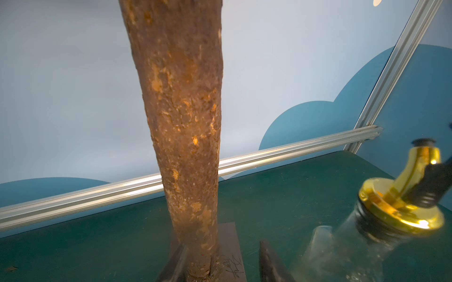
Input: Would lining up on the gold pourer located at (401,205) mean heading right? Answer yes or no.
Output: Yes.
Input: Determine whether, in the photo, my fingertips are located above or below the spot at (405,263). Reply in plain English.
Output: The fingertips appear above the spot at (405,263) in the photo.
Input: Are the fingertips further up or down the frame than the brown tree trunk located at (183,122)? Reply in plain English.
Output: The fingertips are further down in the frame.
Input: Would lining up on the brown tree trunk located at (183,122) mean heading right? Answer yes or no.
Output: No.
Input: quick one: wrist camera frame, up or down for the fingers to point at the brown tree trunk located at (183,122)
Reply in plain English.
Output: It has to go up to point at the brown tree trunk located at (183,122).
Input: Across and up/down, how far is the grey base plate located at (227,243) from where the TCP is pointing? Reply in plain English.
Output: Move the gripper 1.0 cm to the right and 21.1 cm down.
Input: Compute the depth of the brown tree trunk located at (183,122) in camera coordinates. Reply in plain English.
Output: Close to 10.0 cm.
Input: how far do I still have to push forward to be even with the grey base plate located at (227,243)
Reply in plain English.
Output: About 14.8 cm along the axis.
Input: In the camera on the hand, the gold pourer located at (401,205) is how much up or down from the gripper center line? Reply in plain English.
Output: Just 2.7 cm up.
